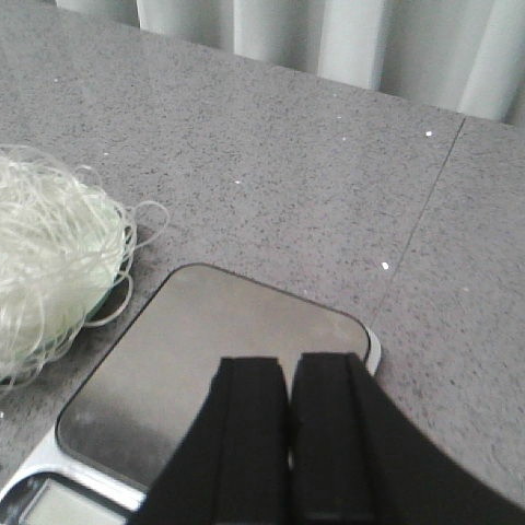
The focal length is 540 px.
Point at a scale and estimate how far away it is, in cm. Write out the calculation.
Location: (89, 473)
Endpoints: (8, 482), (309, 301)
Size in the image = sqrt((309 - 8)**2 + (482 - 301)**2) = 351 px
Physical size ~ 18.8 cm
Depth = focal length * physical size / size in the image = 540 * 18.8 / 351 = 28.9 cm
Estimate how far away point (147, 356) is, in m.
0.309
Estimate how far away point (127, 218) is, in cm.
39.2
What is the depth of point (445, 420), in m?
0.329
